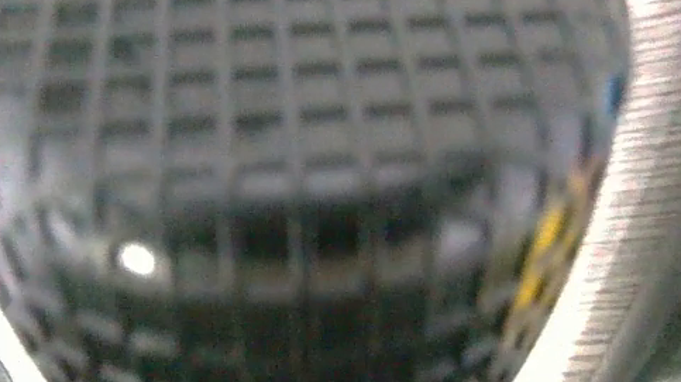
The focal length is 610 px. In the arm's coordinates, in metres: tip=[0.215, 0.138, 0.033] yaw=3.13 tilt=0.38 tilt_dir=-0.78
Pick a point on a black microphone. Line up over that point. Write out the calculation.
Black microphone: at (268, 216)
Spot straight below the gripper: (314, 289)
Offset right in the image ≈ 0.020 m (measured in the arm's xy plane; from this camera angle, the point appears left of the landing spot)
Offset up in the image ≈ 0.078 m
Image right, in the arm's axes = (cos(yaw), sin(yaw)) = (cos(3.13), sin(3.13)) = (-1.000, 0.012)
Image up, in the arm's axes = (-sin(yaw), cos(yaw)) = (-0.012, -1.000)
Move = offset right × image right + offset up × image up = 0.020 × (-1.000, 0.012) + 0.078 × (-0.012, -1.000) = (-0.021, -0.078) m
Target = tip + move = (0.215, 0.138) + (-0.021, -0.078) = (0.194, 0.060) m
Distance to move = √((-0.021)² + (-0.078)²) = 0.081 m
Lined up already (within 0.02 m)? 0.081 ≥ 0.02, so no
